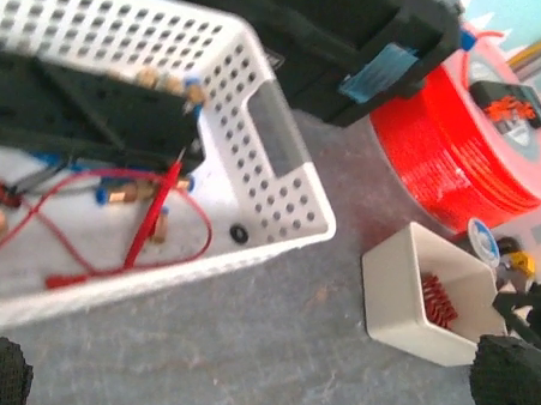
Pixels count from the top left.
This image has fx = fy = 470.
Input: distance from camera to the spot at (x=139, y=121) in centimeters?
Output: Roughly 36.8 cm from the viewpoint.
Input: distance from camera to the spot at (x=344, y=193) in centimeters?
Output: It's about 56.0 cm away.
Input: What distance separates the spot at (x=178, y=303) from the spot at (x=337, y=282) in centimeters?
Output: Close to 18.7 cm.
